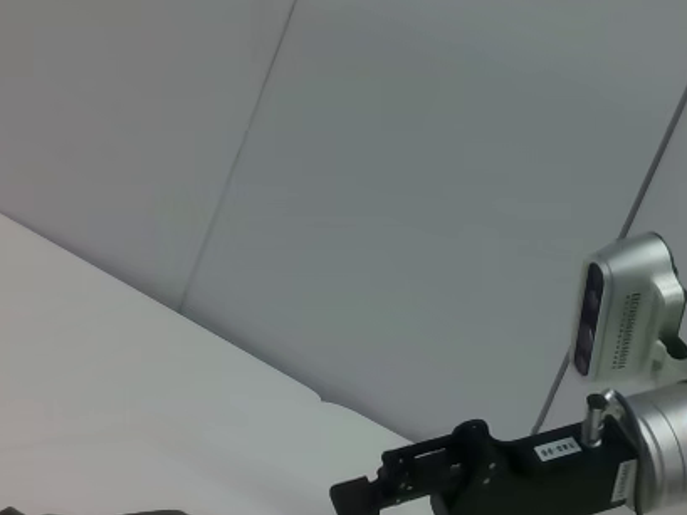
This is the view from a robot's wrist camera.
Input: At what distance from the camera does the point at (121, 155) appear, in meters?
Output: Relative to the camera, the point at (121, 155) sits at a depth of 1.098m.
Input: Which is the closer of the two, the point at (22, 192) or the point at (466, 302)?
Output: Between the point at (22, 192) and the point at (466, 302), the one that comes first in depth is the point at (466, 302).
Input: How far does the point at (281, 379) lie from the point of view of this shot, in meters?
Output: The scene depth at the point at (281, 379) is 0.961m.
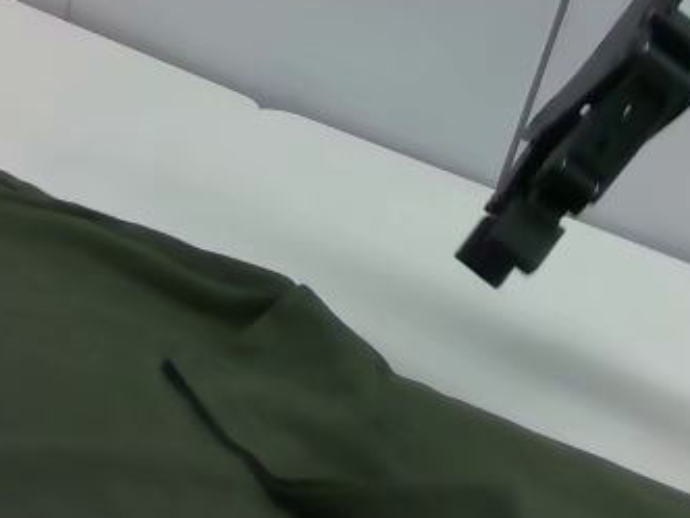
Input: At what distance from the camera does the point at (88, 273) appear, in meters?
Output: Relative to the camera, the point at (88, 273) sits at a depth of 0.590m.
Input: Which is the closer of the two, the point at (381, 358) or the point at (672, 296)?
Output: Between the point at (381, 358) and the point at (672, 296), the one that comes first in depth is the point at (381, 358).
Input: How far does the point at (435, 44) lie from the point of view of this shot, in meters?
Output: The scene depth at the point at (435, 44) is 0.921m.
